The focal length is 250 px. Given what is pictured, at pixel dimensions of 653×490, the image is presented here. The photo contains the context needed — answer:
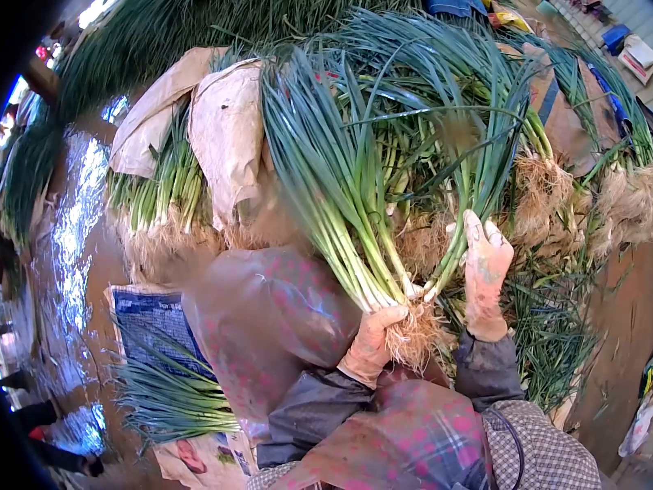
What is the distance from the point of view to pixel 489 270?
0.256 metres

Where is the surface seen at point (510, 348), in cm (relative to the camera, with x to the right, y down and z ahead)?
(24.3, 14.0, 25.0)

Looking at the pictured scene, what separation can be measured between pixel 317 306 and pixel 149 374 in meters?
0.870

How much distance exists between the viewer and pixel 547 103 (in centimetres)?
38.2

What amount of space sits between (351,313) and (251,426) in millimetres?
279

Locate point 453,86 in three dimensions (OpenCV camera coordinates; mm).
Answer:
(211, -284, 336)

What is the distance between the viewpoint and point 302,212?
434 mm

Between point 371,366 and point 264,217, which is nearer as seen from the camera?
point 371,366

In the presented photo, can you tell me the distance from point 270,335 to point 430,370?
11.84 inches

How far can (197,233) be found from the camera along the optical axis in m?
0.571

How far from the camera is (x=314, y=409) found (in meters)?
0.303

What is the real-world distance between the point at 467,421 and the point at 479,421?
17 millimetres

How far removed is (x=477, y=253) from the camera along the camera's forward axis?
267 millimetres

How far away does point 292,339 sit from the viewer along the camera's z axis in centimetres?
33.4

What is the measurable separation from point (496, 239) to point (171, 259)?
2.496ft

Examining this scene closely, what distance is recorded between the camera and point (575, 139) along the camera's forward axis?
361 mm

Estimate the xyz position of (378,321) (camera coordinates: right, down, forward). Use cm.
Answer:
(6.7, 10.1, 31.4)

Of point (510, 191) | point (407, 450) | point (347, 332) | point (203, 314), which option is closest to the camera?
point (407, 450)

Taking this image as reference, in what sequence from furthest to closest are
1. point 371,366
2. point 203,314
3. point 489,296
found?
point 371,366, point 203,314, point 489,296

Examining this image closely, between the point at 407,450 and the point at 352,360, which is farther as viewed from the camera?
the point at 352,360

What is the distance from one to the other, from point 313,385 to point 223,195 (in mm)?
402

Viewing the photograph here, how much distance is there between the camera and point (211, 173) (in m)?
0.540

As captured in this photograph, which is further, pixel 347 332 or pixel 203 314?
pixel 347 332
